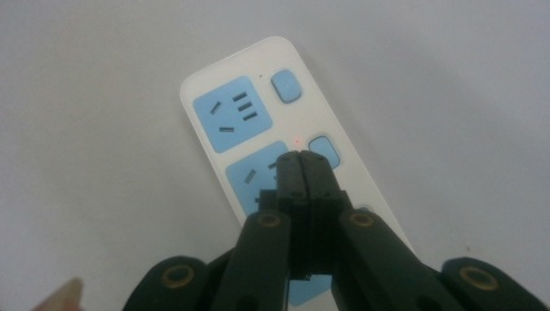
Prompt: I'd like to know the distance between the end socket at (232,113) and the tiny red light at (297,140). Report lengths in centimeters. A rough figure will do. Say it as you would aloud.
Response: four centimetres

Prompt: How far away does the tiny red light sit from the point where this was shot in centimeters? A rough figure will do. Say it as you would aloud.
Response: fifteen centimetres

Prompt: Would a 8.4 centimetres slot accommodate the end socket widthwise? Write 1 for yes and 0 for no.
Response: 1

